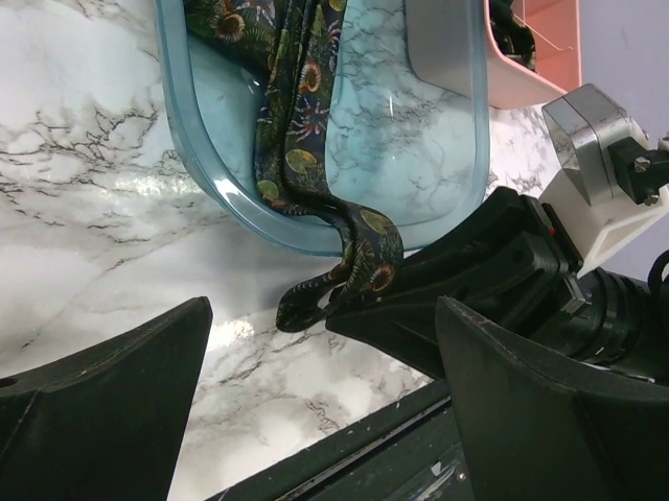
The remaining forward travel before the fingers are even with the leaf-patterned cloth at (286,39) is 16.8 cm.
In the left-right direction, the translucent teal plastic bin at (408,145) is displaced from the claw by 7.2 cm right.
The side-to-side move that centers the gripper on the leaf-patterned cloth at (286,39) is 2.3 cm left.
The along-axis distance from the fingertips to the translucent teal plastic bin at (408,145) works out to 24.0 cm.
